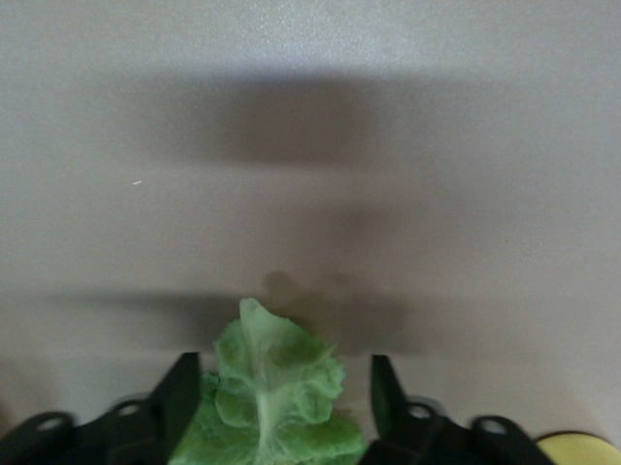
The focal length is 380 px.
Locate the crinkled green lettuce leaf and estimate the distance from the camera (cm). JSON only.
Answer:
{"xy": [276, 403], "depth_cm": 16.8}

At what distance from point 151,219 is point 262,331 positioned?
67 mm

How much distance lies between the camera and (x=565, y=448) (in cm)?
19.3

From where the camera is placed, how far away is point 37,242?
16.3 centimetres

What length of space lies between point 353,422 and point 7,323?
0.580 ft

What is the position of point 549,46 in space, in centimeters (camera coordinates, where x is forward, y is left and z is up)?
(13.1, -8.3, 6.6)

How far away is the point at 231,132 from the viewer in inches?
5.68

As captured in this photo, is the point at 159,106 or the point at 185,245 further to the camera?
the point at 185,245

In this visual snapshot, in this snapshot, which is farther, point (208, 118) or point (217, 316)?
point (217, 316)

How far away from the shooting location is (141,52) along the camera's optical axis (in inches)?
5.31

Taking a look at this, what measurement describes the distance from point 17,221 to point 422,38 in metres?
0.179

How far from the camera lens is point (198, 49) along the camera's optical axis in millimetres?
134

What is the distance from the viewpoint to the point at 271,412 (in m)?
0.169

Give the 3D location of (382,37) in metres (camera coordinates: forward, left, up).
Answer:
(0.131, -0.025, 0.069)

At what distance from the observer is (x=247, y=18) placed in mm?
130

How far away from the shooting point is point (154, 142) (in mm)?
146

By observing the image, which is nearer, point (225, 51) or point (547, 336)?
point (225, 51)

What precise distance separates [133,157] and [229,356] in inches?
3.73
